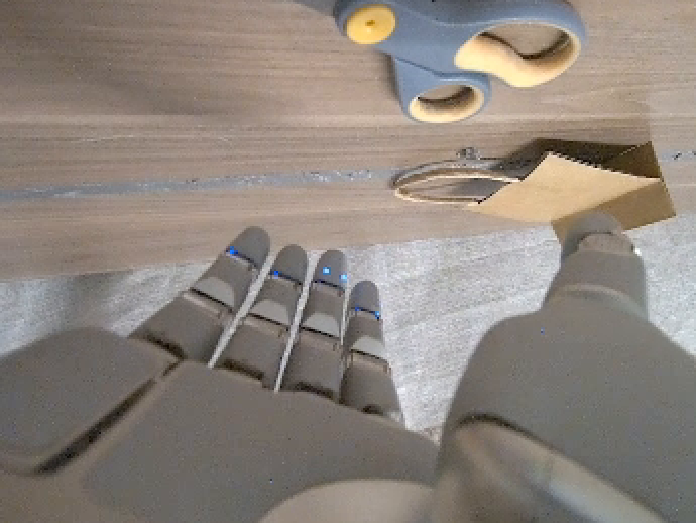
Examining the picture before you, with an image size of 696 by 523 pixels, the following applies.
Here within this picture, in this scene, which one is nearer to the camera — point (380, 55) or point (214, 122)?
point (380, 55)

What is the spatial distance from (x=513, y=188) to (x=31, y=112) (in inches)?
11.89

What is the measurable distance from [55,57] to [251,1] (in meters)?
0.074

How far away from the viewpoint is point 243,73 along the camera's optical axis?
0.193m

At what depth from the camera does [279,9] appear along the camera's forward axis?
160 mm

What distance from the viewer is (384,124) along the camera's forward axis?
0.257m

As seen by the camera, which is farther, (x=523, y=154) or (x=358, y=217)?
(x=358, y=217)

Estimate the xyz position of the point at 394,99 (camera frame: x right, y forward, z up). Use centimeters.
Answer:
(2.4, 23.2, 7.5)

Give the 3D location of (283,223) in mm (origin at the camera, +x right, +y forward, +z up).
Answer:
(-58, 423, 32)

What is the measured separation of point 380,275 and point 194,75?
0.429 metres

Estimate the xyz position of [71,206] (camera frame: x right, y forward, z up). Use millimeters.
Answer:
(-182, 315, 32)

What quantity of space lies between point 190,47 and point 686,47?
0.762 ft

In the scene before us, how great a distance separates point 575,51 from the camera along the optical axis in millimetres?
189

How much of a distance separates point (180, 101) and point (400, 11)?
0.110 meters

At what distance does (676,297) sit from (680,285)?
0.079 feet

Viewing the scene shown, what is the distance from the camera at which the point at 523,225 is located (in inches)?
24.62

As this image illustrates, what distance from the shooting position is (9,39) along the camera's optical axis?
0.525 feet

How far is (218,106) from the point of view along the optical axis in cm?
21.6

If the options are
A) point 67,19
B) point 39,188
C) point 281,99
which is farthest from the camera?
point 39,188

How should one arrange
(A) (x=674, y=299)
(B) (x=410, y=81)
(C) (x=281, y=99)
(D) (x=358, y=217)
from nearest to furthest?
(B) (x=410, y=81) → (C) (x=281, y=99) → (D) (x=358, y=217) → (A) (x=674, y=299)

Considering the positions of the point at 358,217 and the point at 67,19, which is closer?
the point at 67,19

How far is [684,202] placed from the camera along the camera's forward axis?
65.8cm

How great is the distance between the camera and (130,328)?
515 millimetres
